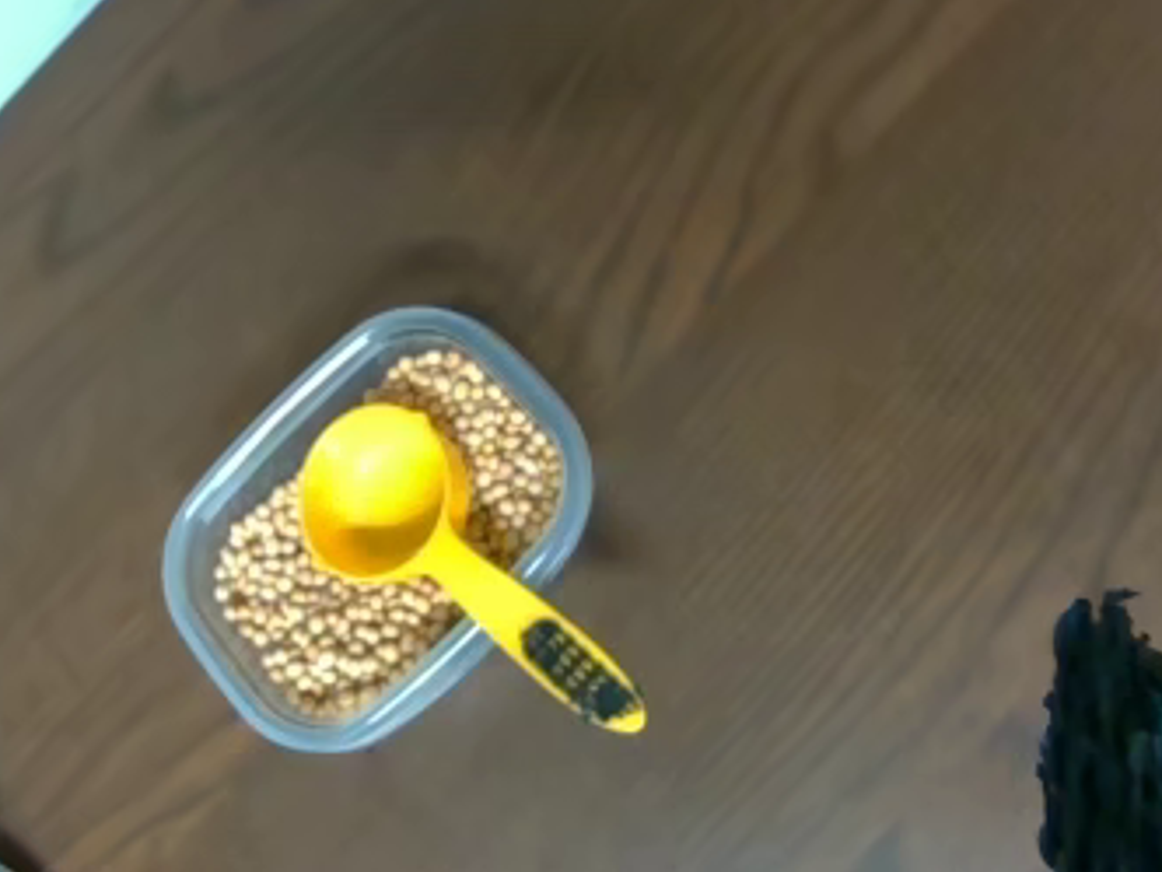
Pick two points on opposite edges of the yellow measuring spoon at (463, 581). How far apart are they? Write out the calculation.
Actual span ≈ 15.3 cm
Opposite edges: (321, 439), (613, 731)
Apparent span = √((613 - 321)² + (731 - 439)²) = 413 px
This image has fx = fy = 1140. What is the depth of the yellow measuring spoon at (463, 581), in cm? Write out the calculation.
Distance from the camera = focal length · actual span / apparent span = 1140 · 15.3 / 413 = 42.2 cm
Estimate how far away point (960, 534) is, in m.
0.415
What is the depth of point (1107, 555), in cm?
39.9
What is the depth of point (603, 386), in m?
0.470
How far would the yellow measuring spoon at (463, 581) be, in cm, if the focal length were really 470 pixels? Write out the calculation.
Distance from the camera = focal length · actual span / apparent span = 470 · 15.3 / 413 = 17.4 cm
